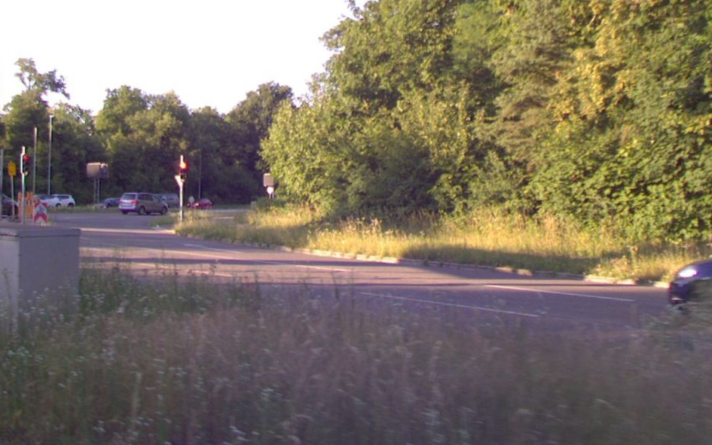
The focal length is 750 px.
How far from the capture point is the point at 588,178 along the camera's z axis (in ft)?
83.0

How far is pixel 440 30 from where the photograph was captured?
41.2 meters

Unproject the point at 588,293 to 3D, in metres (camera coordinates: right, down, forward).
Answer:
(4.04, 1.18, 13.80)

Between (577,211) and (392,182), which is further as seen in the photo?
(392,182)

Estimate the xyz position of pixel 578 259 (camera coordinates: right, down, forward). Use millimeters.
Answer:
(5140, 812, 18235)

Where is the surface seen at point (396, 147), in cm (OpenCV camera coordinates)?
(156, -290, 2980)

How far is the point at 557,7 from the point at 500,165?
6329mm

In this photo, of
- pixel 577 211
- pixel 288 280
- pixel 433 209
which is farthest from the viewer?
pixel 433 209

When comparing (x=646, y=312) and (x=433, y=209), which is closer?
(x=646, y=312)

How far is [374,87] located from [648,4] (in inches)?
517

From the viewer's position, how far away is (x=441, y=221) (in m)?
28.0

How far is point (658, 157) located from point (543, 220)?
447cm

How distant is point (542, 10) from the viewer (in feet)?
95.9

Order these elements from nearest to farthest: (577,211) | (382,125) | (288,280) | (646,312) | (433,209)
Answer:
(646,312), (288,280), (577,211), (433,209), (382,125)

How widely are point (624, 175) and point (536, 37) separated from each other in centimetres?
778

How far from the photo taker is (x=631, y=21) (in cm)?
2472

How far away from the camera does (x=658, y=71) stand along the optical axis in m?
23.7

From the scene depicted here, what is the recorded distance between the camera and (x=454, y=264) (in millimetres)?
19401

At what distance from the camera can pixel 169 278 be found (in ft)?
27.2

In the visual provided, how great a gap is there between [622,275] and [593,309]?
5871mm

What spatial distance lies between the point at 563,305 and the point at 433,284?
3.25 m

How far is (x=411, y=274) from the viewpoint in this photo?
16.7 m

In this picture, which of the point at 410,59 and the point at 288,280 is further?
the point at 410,59
